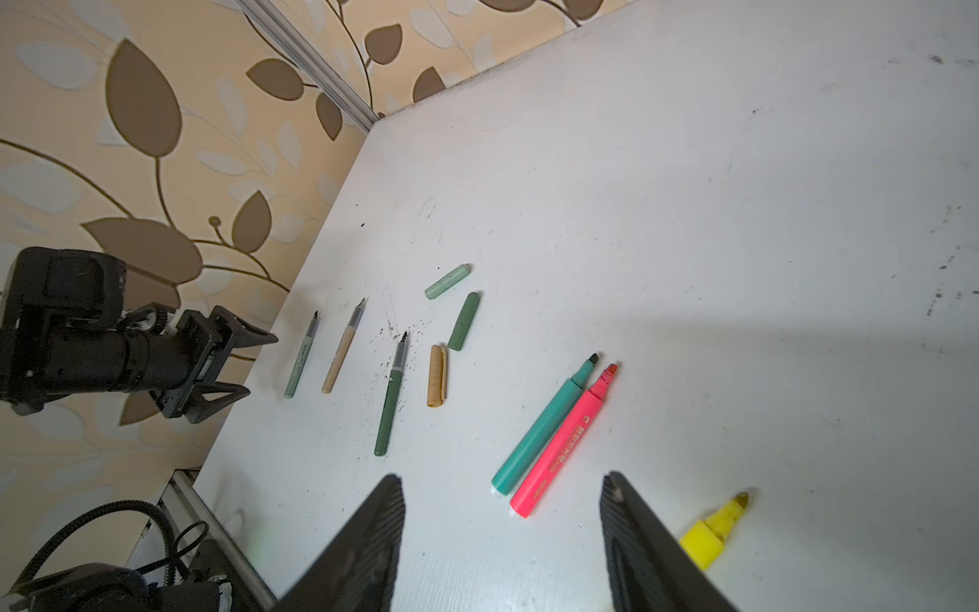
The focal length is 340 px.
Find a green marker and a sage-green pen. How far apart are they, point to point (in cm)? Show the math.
Green marker: at (548, 422), depth ≈ 25.7 cm
Sage-green pen: at (314, 324), depth ≈ 51.9 cm
Difference across the image ≈ 32.1 cm
Depth difference = 51.9 − 25.7 = 26.2 cm
Distance = √(difference across the image² + depth difference²) = √(32.1² + 26.2²) = 41.4 cm
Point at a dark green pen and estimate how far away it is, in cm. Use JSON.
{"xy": [403, 345], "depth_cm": 38.7}
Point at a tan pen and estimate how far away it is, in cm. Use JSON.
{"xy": [358, 311], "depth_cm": 46.7}
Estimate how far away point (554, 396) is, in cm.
26.3
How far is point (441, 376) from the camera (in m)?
0.338
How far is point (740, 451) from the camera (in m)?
0.199
